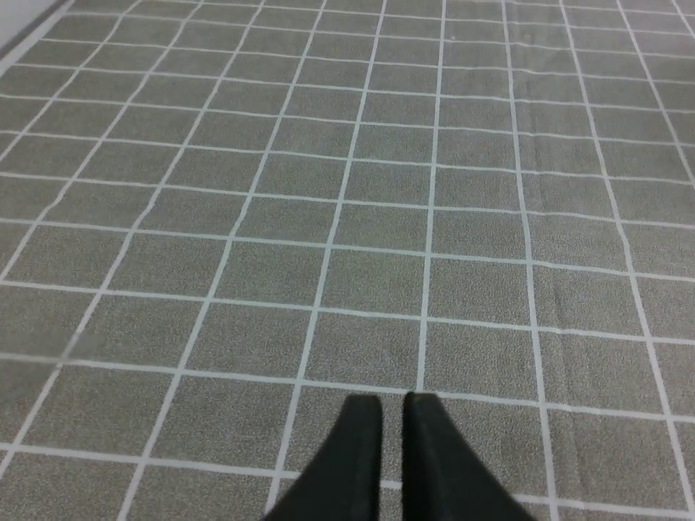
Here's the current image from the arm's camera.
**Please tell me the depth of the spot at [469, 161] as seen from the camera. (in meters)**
About 0.394 m.

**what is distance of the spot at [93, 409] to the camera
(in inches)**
Close to 10.5 in.

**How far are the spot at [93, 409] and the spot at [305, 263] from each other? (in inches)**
Around 4.6 in, point to point.

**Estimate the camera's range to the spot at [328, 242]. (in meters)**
Maybe 0.341 m.

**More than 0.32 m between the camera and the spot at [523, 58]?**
Yes

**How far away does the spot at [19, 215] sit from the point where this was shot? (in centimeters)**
35.7 cm.

